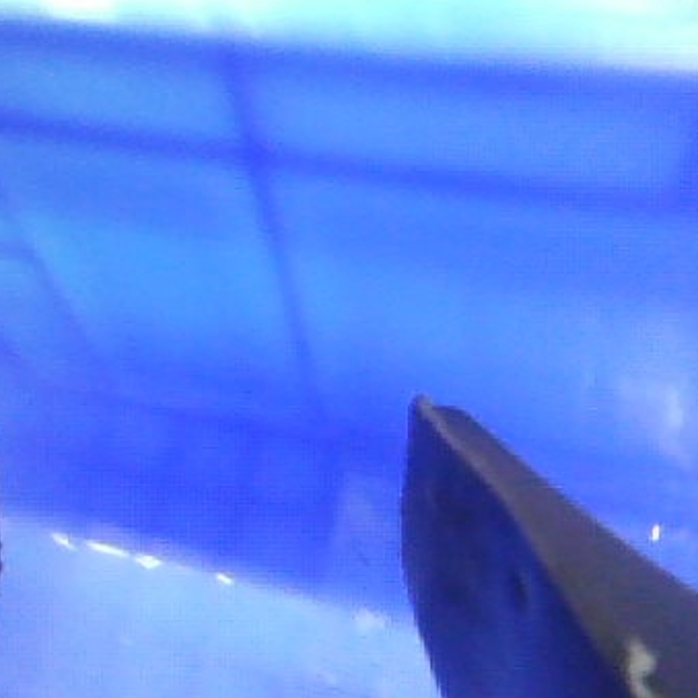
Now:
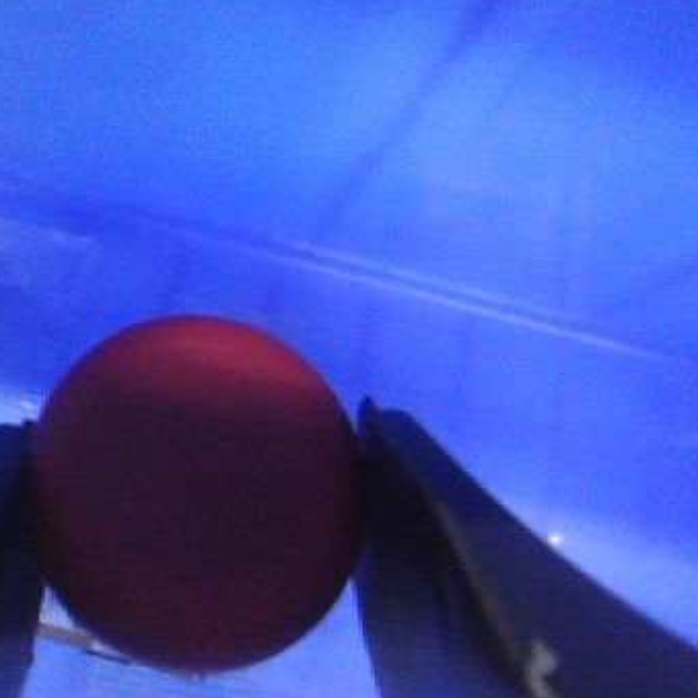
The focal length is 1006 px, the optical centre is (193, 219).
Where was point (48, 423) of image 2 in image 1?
on the gripper
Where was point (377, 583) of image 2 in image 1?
on the gripper
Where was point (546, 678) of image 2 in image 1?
on the gripper
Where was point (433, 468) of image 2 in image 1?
on the gripper
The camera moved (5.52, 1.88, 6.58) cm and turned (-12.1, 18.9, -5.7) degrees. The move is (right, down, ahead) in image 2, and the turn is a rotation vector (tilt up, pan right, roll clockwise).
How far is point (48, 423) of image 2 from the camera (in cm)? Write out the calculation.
In image 1: it moves with the camera, so can't triangulate
Depth by eye: about 10.7 cm
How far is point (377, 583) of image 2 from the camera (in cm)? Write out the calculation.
In image 1: it moves with the camera, so can't triangulate
Depth by eye: about 10.5 cm
